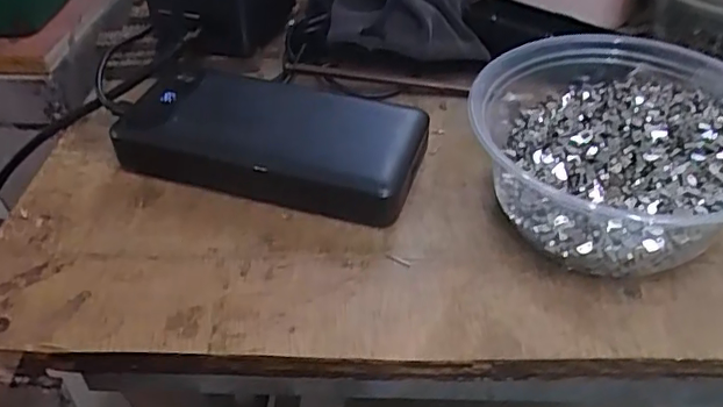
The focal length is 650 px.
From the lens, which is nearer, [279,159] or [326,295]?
[326,295]

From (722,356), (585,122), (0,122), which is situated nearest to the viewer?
(722,356)

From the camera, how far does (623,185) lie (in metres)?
0.286

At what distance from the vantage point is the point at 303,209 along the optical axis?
1.066 feet

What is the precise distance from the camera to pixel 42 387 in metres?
0.280

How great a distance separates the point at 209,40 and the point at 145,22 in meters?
0.077

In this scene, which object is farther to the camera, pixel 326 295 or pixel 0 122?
pixel 0 122

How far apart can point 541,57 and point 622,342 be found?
14.4 cm

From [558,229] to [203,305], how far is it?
156 millimetres

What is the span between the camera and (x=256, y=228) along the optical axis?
31.6 centimetres

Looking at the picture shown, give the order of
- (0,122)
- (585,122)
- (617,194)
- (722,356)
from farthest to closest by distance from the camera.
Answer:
(0,122) > (585,122) > (617,194) > (722,356)

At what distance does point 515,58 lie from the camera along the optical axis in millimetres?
319

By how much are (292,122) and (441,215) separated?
0.093 m

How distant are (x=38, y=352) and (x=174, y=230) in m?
0.081

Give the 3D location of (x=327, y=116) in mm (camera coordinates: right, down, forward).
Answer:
(-18, -46, 344)

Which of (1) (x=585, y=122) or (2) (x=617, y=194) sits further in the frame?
(1) (x=585, y=122)

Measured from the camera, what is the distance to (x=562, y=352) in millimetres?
261

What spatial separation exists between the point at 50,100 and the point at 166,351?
35.8 centimetres

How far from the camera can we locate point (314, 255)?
304mm

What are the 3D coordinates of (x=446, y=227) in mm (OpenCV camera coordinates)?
(42, 12, 318)

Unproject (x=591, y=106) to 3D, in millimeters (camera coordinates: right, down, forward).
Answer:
(114, -48, 325)

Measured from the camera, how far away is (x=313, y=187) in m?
0.316

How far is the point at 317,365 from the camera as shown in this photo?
0.865 feet
